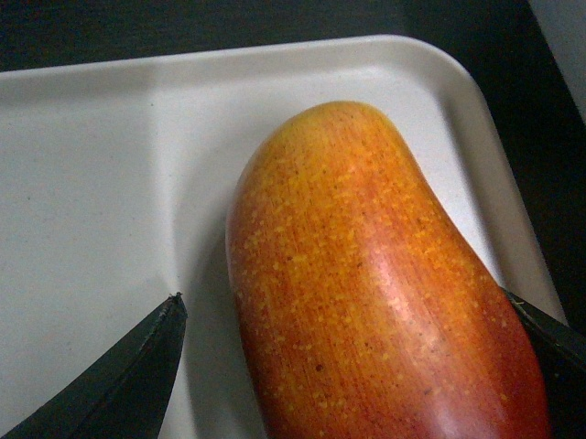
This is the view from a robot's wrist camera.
Which one is less deep in the scene, the mango at (366, 293) or point (94, 315)? -> mango at (366, 293)
Which one is less deep in the scene, point (452, 288) or point (373, 16)? -> point (452, 288)
Which one is less deep in the scene, point (119, 329) or point (541, 400)? -> point (541, 400)
Which one is less deep in the scene, point (486, 226) or point (333, 193)? -> point (333, 193)
Estimate the true distance between point (452, 288) and the mango at (366, 293). In mm, please. Leave out the unit. -> 17
